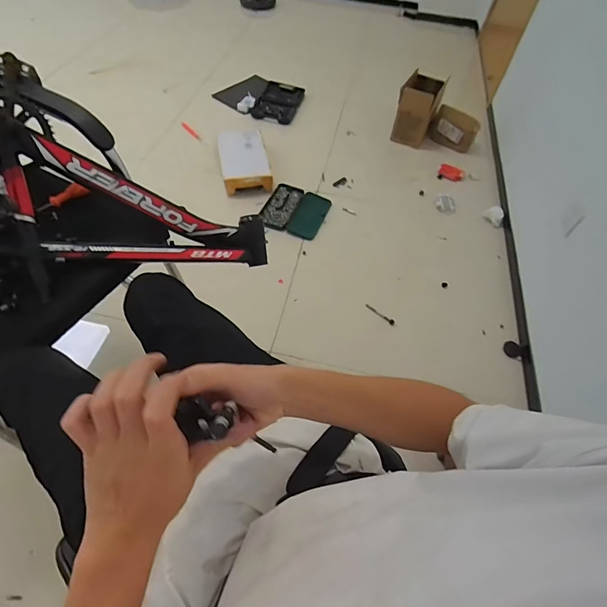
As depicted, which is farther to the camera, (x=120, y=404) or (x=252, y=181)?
(x=252, y=181)

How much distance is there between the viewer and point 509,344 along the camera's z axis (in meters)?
1.257

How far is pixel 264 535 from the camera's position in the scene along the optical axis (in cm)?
34.5

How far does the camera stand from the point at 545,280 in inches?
44.70

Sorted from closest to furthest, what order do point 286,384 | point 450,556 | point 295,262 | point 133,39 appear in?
point 450,556, point 286,384, point 295,262, point 133,39

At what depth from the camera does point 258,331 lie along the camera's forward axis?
4.113ft

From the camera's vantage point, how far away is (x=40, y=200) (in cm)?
87.9

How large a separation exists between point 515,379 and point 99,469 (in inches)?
45.02

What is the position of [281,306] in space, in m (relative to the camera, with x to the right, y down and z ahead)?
(-0.074, 0.009, 1.280)

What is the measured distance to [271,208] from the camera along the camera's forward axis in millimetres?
1519

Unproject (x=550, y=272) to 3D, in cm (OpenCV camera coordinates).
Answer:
(73.1, -9.1, 113.0)

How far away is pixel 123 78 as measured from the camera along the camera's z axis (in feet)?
6.708

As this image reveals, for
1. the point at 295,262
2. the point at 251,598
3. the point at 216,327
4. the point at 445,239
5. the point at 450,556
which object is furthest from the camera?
the point at 445,239

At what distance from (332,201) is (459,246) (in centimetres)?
52.9

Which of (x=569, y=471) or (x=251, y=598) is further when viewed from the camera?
(x=251, y=598)

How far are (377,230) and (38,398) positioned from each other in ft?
3.933

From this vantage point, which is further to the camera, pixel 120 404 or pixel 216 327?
pixel 216 327

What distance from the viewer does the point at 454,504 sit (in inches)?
11.52

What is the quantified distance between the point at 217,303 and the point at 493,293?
95.5cm

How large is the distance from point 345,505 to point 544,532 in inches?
6.46

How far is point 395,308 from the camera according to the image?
1.307 meters

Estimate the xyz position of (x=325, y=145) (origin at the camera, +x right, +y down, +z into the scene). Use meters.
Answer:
(0.103, -0.732, 1.772)

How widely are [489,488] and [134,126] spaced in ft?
6.906
